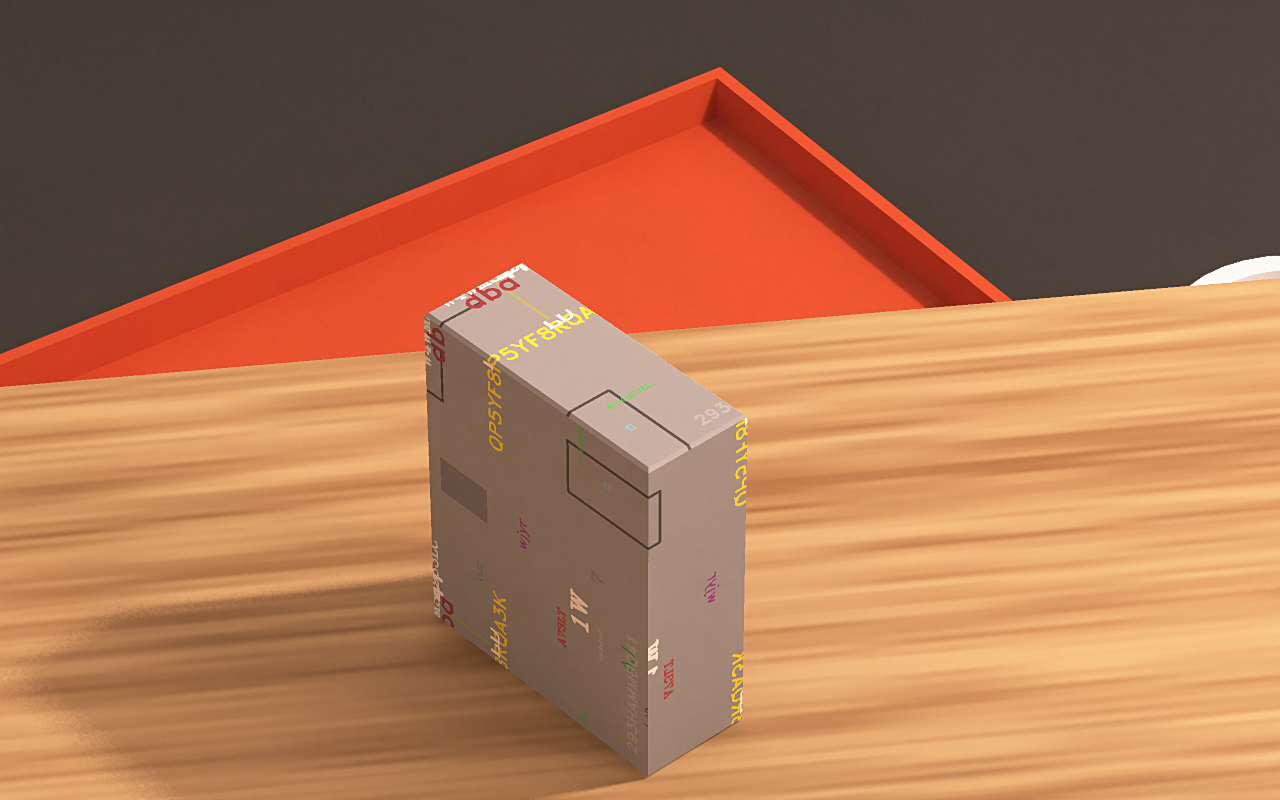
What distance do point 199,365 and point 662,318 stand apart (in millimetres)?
154

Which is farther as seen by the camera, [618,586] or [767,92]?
[767,92]

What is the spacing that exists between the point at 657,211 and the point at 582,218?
0.085 ft

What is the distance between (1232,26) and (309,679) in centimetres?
73.1

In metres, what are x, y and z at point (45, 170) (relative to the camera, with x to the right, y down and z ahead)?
(-0.206, -0.079, 1.653)

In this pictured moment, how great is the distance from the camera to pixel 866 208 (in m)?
1.609

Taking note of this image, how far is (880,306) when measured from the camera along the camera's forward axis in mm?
1587

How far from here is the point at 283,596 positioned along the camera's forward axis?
43.44 inches

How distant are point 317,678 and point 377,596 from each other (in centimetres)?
3.1

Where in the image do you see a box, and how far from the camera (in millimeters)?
(587, 516), 1027 millimeters

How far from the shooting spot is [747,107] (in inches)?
65.02

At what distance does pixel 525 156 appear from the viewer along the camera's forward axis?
1.627m

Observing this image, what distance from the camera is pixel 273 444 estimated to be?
1.147m

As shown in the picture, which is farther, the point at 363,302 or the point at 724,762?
the point at 363,302

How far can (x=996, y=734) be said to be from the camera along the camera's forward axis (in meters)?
1.067

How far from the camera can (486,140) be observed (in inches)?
65.64

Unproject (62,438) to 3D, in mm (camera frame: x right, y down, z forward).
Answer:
(-139, 9, 1149)

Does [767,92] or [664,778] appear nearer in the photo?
[664,778]
